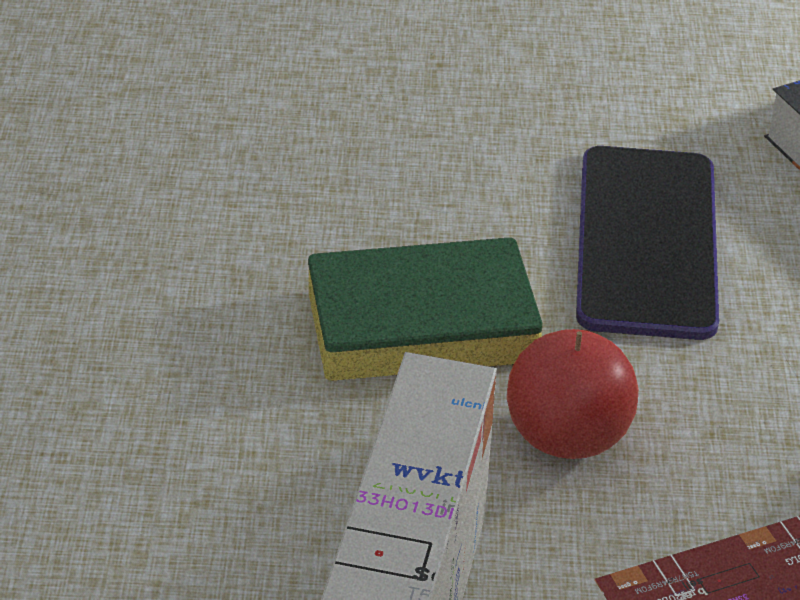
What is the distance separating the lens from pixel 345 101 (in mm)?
1190

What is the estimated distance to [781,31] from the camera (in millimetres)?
1257

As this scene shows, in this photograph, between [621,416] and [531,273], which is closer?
[621,416]

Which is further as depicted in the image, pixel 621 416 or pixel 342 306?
pixel 342 306

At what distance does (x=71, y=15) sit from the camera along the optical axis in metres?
1.248

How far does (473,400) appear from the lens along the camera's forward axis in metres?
0.871

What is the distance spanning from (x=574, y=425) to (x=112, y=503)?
21.4 cm

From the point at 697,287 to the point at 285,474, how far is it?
24.4cm

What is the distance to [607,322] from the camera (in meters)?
1.042

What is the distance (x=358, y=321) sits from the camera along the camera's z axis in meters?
1.010

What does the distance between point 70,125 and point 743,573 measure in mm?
482

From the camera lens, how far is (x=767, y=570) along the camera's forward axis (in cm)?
89.3

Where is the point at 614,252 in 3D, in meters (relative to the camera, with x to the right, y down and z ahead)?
(0.112, -0.025, 1.082)

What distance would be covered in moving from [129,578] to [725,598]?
0.260m

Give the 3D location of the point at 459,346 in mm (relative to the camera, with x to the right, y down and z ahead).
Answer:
(29, 23, 1011)

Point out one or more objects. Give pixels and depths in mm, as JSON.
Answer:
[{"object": "phone", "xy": [647, 244], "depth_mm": 1088}]

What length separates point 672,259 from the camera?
1079 mm

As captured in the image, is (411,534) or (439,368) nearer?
(411,534)
